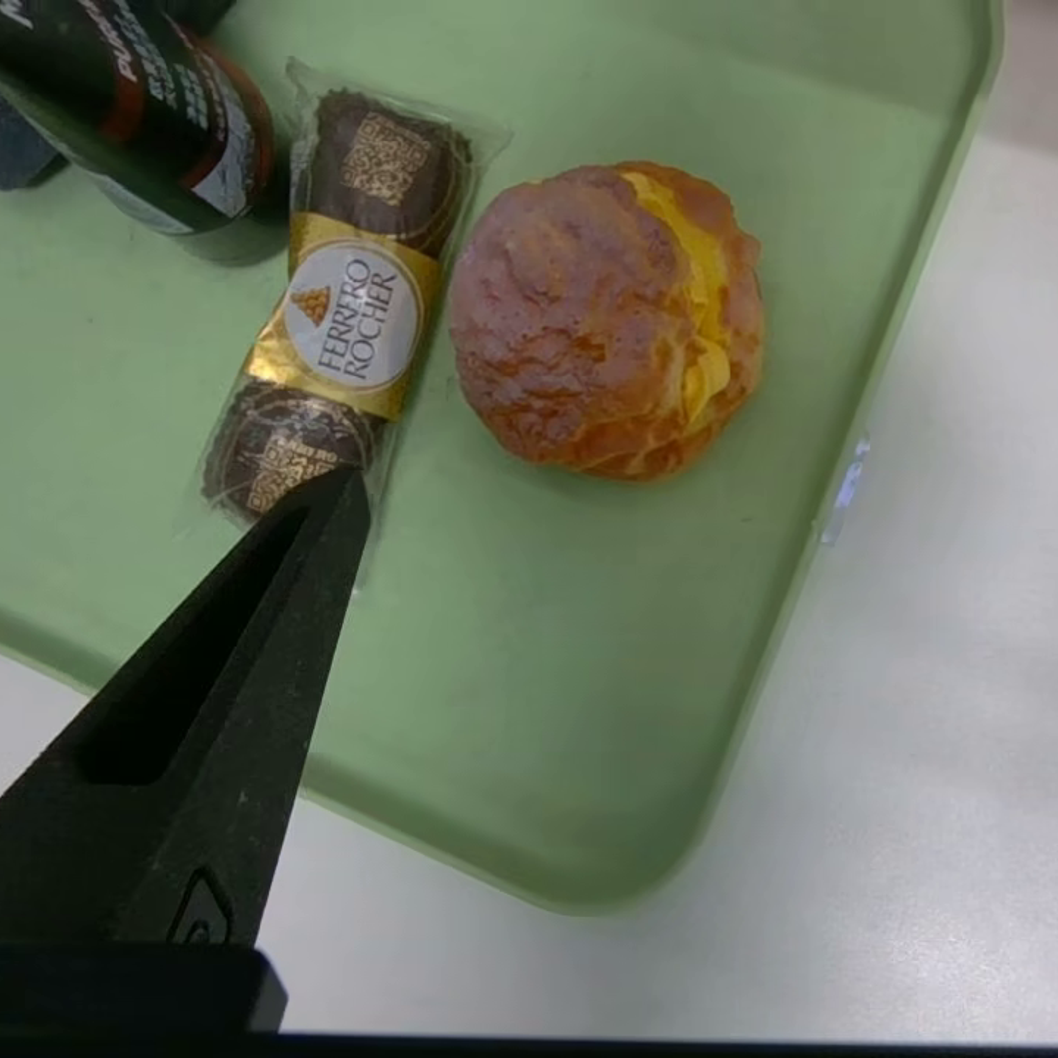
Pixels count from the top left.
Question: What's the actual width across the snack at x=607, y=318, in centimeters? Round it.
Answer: 7 cm

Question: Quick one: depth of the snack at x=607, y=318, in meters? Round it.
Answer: 0.20 m

